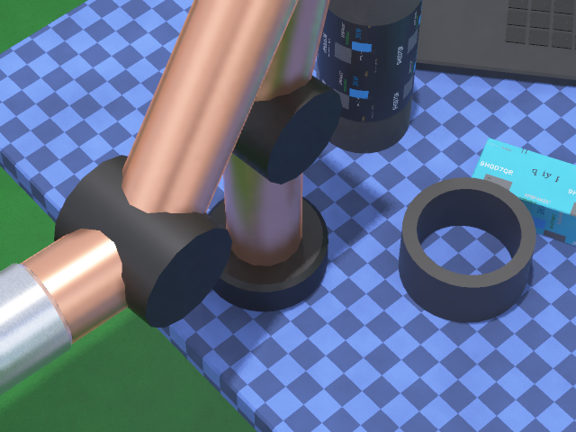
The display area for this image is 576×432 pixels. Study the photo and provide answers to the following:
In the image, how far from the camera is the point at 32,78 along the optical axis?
1.29 meters

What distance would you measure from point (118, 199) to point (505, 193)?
361 mm

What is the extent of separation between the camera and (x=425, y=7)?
1.32m

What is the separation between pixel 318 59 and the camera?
3.950 ft

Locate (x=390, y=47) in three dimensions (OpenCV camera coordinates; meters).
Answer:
(0.074, -0.123, 1.150)

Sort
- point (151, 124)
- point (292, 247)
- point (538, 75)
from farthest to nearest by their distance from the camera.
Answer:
point (538, 75) → point (292, 247) → point (151, 124)

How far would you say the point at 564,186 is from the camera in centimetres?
118.5

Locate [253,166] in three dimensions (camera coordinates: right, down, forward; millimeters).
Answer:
(-22, -32, 1024)

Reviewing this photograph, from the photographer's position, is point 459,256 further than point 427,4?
No

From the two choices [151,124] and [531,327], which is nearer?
[151,124]

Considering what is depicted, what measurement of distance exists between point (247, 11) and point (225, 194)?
243mm

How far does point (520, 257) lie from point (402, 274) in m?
0.09

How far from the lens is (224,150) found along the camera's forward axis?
0.92 meters

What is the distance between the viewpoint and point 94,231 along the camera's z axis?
915mm

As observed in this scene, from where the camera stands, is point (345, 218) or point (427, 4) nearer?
point (345, 218)

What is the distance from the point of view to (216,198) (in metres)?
1.23

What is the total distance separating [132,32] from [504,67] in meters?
0.31

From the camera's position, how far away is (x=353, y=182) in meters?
1.23

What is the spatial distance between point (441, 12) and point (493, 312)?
0.29m

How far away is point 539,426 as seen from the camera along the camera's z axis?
1112 millimetres

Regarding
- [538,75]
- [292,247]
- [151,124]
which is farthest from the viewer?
[538,75]

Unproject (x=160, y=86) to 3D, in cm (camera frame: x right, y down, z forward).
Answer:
(-7.4, -7.5, 91.7)

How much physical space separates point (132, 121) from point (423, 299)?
285 mm
